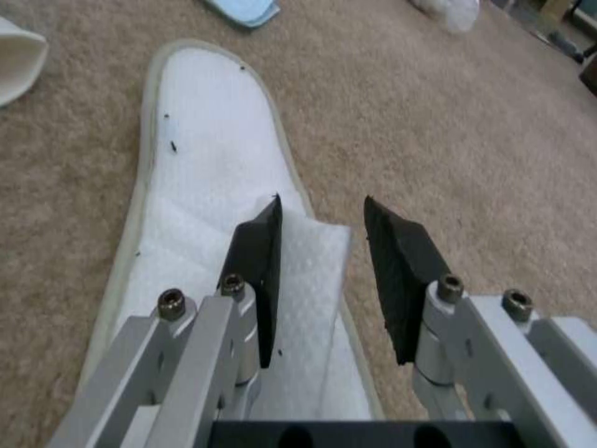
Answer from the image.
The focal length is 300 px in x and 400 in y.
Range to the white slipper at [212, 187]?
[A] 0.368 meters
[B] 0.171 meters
B
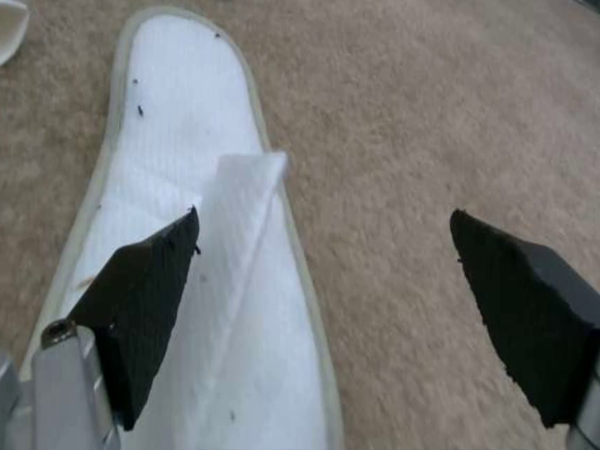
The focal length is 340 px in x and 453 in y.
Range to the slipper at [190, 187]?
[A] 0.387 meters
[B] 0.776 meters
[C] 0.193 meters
C
